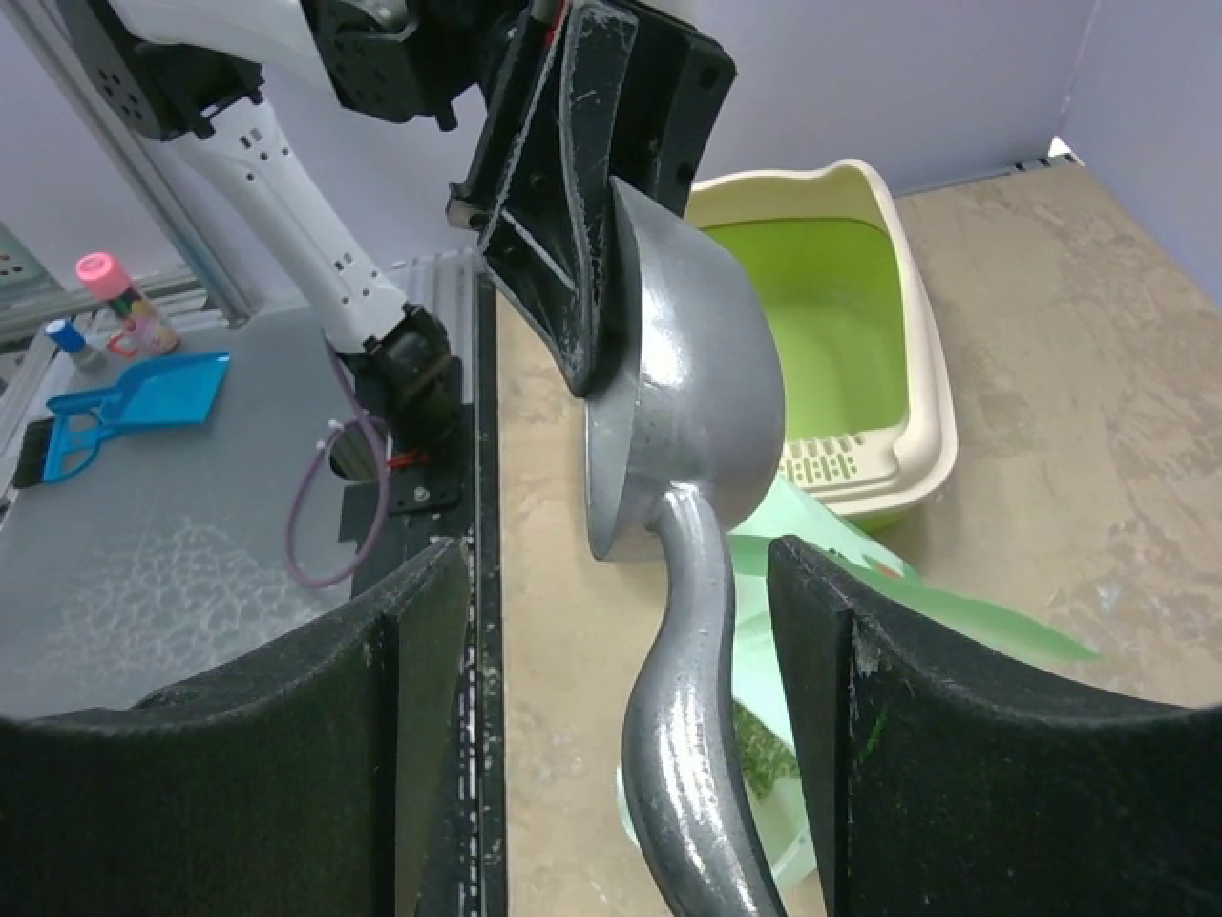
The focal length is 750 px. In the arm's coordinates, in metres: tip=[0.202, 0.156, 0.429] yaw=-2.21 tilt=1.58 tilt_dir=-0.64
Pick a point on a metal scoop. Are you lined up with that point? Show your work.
Metal scoop: pixel (684, 430)
Where the gripper would land if lowered straight down: (728, 907)
Error right in the picture: about 0.014 m (as if seen from straight overhead; perspective puts the point's pixel left of the landing spot)
Error up in the picture: about 0.024 m
Picture right, in the arm's axes = (cos(yaw), sin(yaw)) = (cos(-2.21), sin(-2.21)) = (-0.597, -0.803)
Picture up, in the arm's axes = (-sin(yaw), cos(yaw)) = (0.803, -0.597)
Move = error right * picture right + error up * picture up = 0.014 * (-0.597, -0.803) + 0.024 * (0.803, -0.597) = (0.011, -0.026) m
Target = tip + move = (0.202, 0.156) + (0.011, -0.026) = (0.213, 0.130) m
Length of the move = sqrt(0.011^2 + (-0.026)^2) = 0.028 m
Lined up (within 0.02 m)? 0.028 >= 0.02, so no
